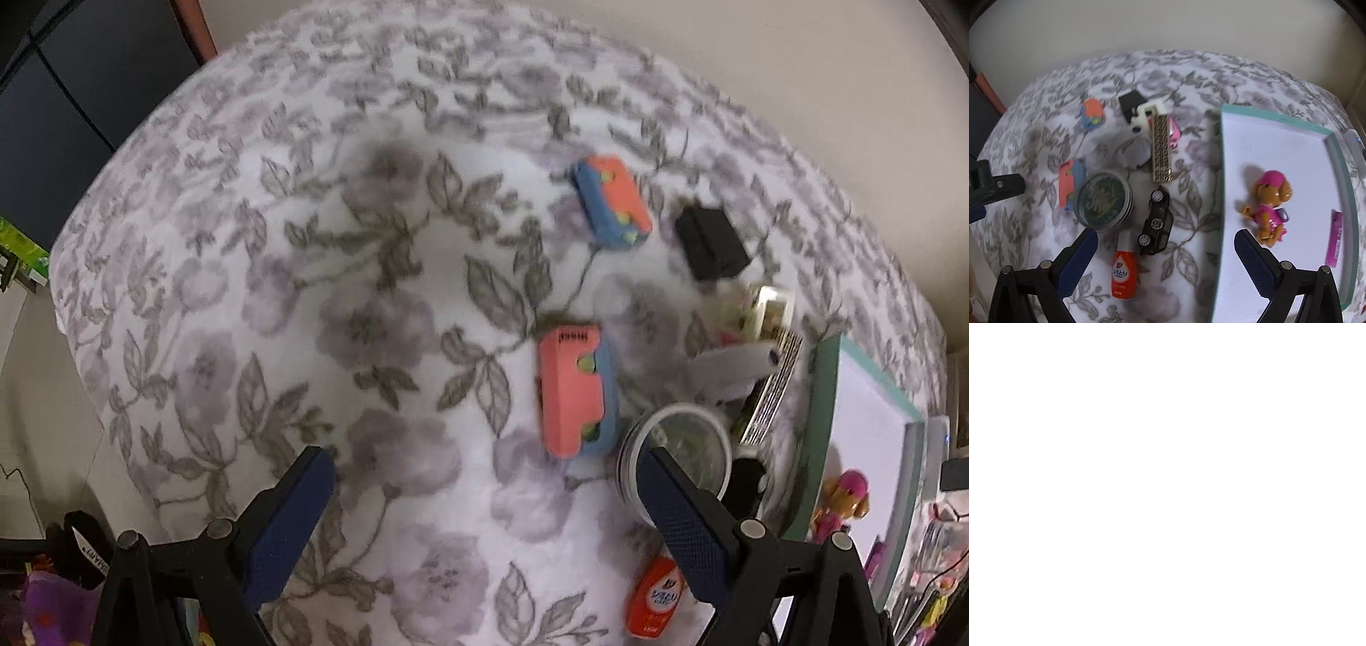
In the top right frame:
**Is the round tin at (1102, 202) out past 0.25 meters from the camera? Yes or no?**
no

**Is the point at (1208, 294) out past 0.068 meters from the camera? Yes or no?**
yes

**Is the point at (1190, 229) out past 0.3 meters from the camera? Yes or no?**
no

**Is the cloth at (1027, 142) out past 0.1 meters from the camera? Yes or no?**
yes

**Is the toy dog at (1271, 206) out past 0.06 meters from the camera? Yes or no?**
yes

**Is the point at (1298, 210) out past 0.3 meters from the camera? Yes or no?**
no

